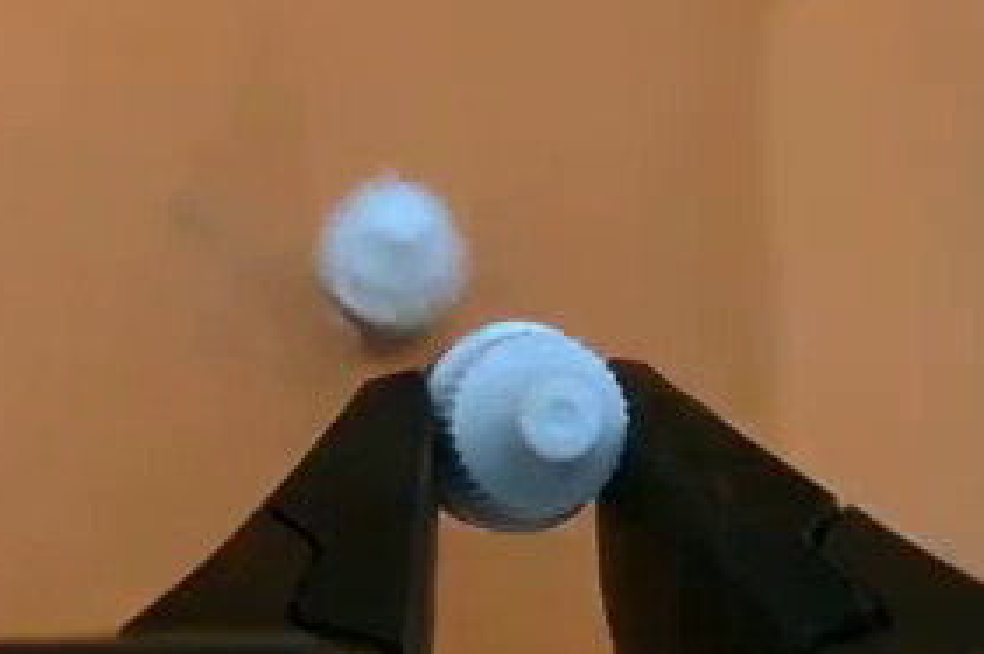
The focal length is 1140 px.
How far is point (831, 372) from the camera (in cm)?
17.5
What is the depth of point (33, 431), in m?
0.167
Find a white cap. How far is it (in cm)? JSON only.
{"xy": [530, 407], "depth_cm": 9.0}
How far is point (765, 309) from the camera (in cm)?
17.7
